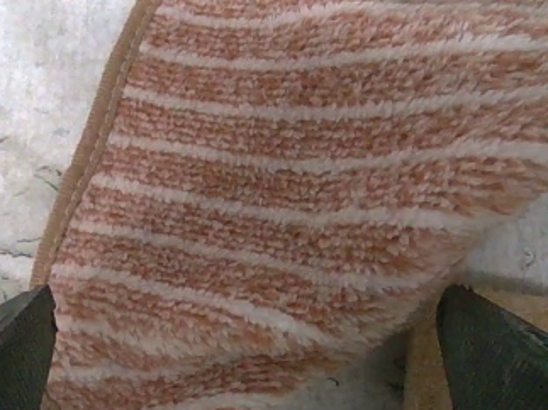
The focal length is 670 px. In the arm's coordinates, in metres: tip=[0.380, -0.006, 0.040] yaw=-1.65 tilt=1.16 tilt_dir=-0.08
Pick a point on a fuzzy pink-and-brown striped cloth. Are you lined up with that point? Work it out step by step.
Fuzzy pink-and-brown striped cloth: at (389, 122)
Where the gripper would land if lowered vertically: (233, 317)
Error right in the picture ≈ 0.036 m
Error up in the picture ≈ 0.042 m
Picture right, in the arm's axes = (cos(yaw), sin(yaw)) = (cos(-1.65), sin(-1.65)) = (-0.079, -0.997)
Picture up, in the arm's axes = (-sin(yaw), cos(yaw)) = (0.997, -0.079)
Move = error right * picture right + error up * picture up = 0.036 * (-0.079, -0.997) + 0.042 * (0.997, -0.079) = (0.039, -0.039) m
Target = tip + move = (0.380, -0.006) + (0.039, -0.039) = (0.419, -0.045) m
Length of the move = sqrt(0.039^2 + (-0.039)^2) = 0.055 m
Lined up (within 0.02 m)? 0.055 >= 0.02, so no
